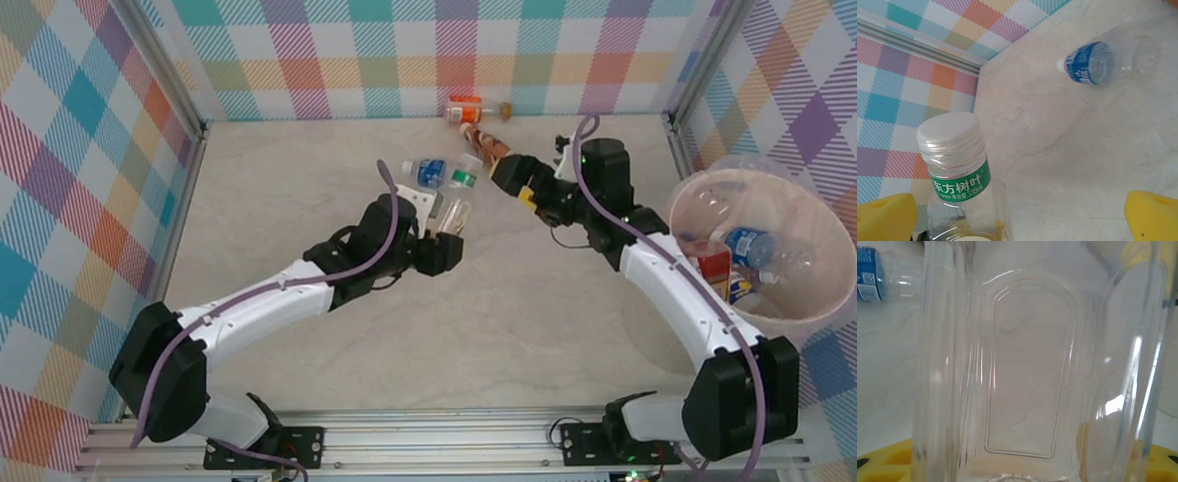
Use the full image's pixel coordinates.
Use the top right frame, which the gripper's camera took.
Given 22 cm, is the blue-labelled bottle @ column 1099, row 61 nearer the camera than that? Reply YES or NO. NO
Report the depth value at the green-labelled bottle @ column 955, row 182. ~13.1 cm
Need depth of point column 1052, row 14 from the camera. ~52.5 cm
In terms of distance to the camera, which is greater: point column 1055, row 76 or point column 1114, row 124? point column 1055, row 76
